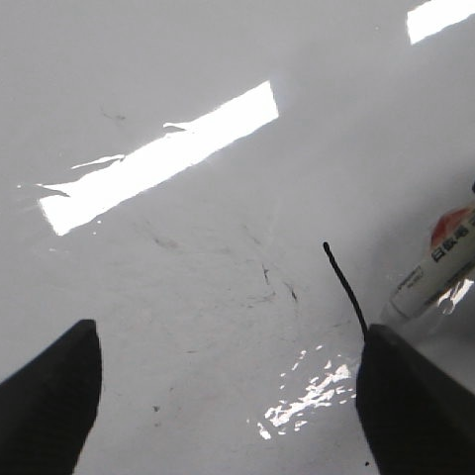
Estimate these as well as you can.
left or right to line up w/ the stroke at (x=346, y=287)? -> right
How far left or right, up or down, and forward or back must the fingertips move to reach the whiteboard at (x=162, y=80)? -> 3.4 centimeters to the left, 4.9 centimeters up and 17.3 centimeters forward
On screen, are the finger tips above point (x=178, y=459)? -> yes
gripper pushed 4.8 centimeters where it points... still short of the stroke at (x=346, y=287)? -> yes
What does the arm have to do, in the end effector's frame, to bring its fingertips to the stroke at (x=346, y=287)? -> 5.8 centimeters to the right, 4.2 centimeters down and 11.1 centimeters forward
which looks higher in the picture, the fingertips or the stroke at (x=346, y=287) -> the stroke at (x=346, y=287)
